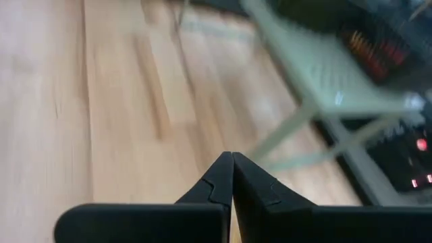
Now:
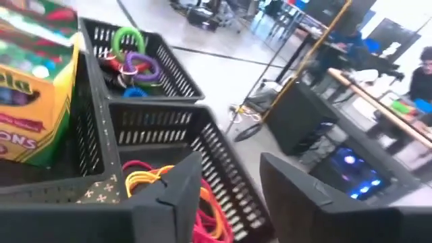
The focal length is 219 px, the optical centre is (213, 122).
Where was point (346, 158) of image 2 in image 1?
[418, 142]
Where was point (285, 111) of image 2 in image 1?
hidden
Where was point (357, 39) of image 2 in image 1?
out of view
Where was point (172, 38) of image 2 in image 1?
out of view
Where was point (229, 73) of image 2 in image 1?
hidden
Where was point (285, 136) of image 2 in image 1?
hidden
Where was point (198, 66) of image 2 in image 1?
hidden
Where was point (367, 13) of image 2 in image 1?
out of view
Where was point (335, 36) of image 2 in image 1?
out of view
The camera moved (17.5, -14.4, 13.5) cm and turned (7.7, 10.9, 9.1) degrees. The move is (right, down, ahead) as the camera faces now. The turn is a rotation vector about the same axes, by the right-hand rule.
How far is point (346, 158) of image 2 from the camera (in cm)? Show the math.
Match in image 1: (418, 142)
Lens distortion: small
With the camera's turn undone = (418, 142) rotated by (-7.7, -10.9, -9.1) degrees = (355, 141)
Disparity in y = 141 - 158 = -17 px
Pixels from centre = 141 - 122 = 19 px
Depth = (focal length · move down - pixels from centre · move ahead) / disparity = (219 · (-14.4) - 19 · 13.5) / (-17) = (-3153.6 - 256.5) / (-17) = -3410.1 / (-17) = 200.6 cm
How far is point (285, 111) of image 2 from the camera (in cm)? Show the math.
Match in image 1: hidden, so can't triangulate
Depth ≈ 225.8 cm
